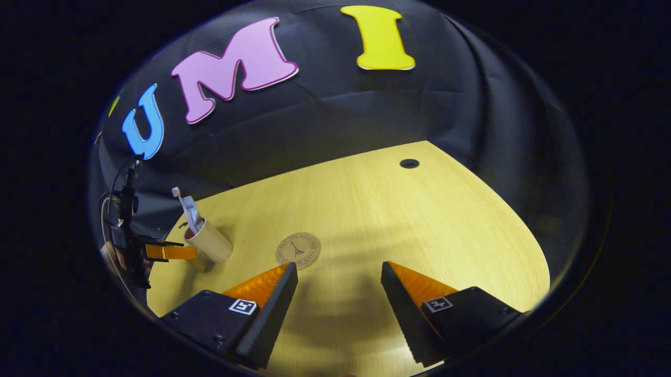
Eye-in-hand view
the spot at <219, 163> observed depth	49.1 centimetres.
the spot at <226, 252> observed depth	29.9 centimetres.
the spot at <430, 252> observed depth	21.0 centimetres.
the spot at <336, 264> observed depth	24.0 centimetres.
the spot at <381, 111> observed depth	43.1 centimetres.
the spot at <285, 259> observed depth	27.1 centimetres.
